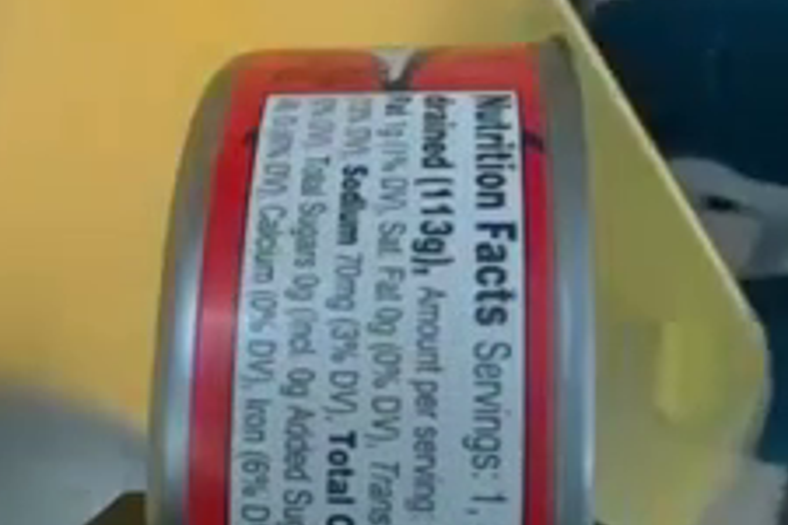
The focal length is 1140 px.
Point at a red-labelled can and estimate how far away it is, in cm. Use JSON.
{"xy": [379, 449], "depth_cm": 8.5}
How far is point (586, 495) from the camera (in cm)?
8.4
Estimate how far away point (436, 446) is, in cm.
8.5
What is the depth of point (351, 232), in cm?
9.0
